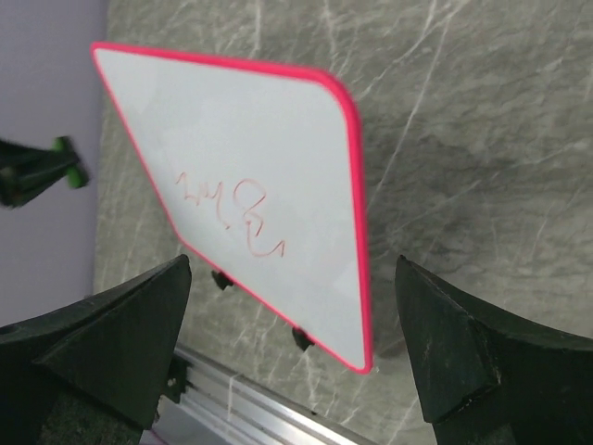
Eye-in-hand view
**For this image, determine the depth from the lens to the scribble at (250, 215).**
That's 323 millimetres.

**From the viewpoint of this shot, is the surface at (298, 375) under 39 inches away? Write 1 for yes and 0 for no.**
1

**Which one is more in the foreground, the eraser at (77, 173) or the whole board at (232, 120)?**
Going with the whole board.

